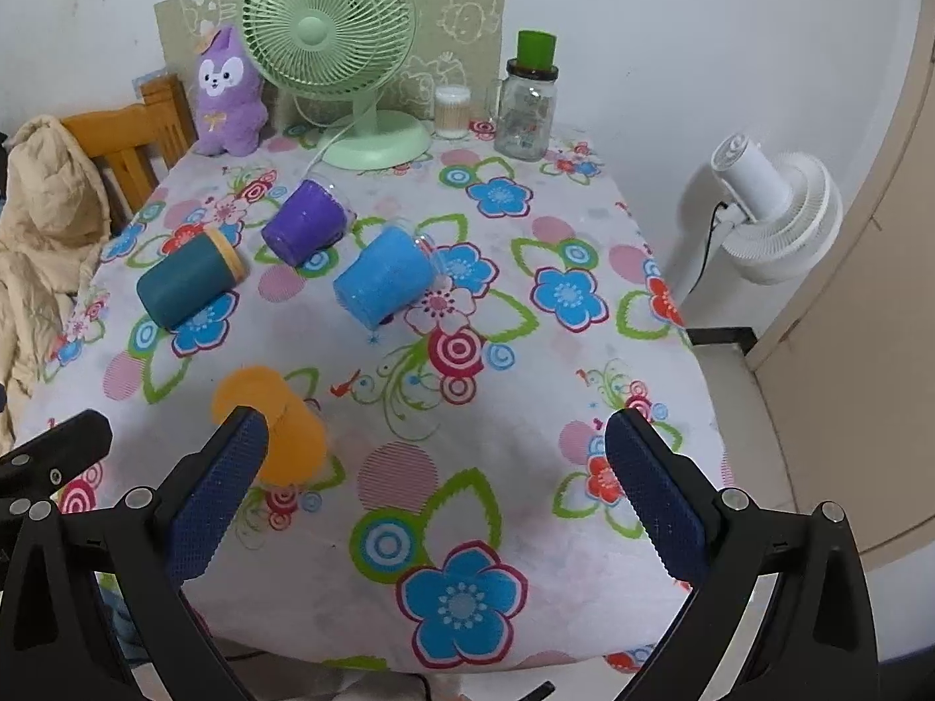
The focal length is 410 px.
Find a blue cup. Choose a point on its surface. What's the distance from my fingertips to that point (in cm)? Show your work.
Where the fingertips would meet: at (439, 406), depth ≈ 12.9 cm
Blue cup: at (396, 267), depth ≈ 33.5 cm
Forward = object depth - fingertip depth = 33.5 - 12.9 = 20.6 cm
Right of the fingertips ≈ -3.3 cm
Down from the fingertips ≈ -5.9 cm
Total distance = √(forward² + right² + down²) = √(20.6² + (-3.3)² + (-5.9)²) = 21.7 cm
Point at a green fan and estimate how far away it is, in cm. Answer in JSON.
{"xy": [326, 10], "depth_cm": 34.2}
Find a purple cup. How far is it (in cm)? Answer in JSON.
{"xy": [312, 220], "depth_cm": 38.8}
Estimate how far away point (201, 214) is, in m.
0.479
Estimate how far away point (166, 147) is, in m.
0.612
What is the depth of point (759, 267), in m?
0.553
